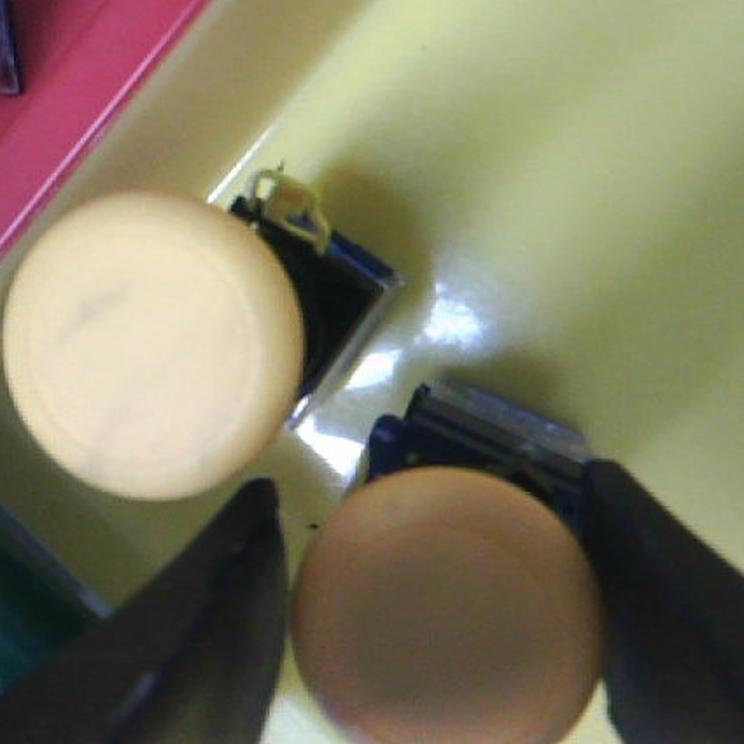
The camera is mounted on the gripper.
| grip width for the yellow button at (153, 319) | 3.8cm |
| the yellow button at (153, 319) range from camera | 10.7cm |
